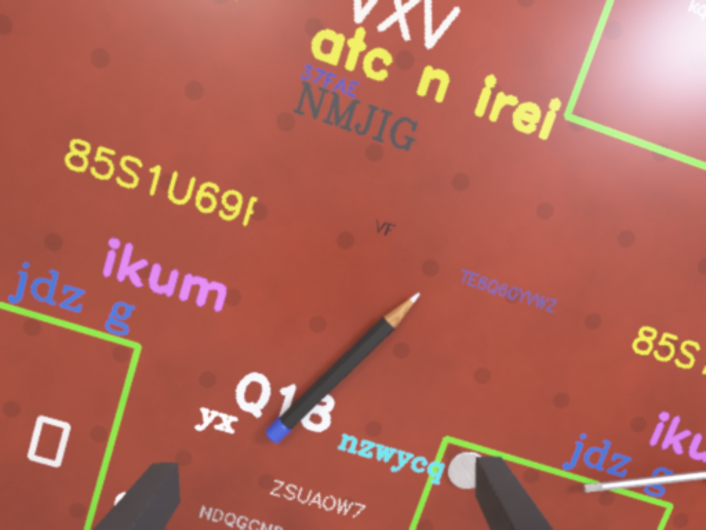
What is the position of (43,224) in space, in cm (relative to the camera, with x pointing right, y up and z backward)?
(-16.1, 2.1, -24.2)

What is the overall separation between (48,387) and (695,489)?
374 millimetres

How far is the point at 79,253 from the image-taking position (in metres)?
0.245

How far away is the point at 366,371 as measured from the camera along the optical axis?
258mm

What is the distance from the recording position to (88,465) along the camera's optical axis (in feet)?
0.855

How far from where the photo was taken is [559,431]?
0.267 metres

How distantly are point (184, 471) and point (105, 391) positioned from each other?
6.2 centimetres

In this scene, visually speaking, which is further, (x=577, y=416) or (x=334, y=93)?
(x=577, y=416)

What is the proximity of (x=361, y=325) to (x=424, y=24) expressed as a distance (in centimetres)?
15.8

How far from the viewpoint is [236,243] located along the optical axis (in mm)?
247

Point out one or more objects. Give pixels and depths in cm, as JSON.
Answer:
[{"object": "coin", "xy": [464, 469], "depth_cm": 26.6}, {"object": "pencil", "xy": [337, 371], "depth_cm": 24.8}]

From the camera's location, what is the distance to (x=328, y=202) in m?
0.245

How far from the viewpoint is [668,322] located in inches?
10.24

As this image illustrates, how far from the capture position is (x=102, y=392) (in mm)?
255

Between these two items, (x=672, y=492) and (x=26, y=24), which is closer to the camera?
(x=26, y=24)

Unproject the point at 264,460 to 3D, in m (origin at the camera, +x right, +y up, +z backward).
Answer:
(-0.050, -0.110, -0.263)

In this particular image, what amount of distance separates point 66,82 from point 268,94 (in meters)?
0.100
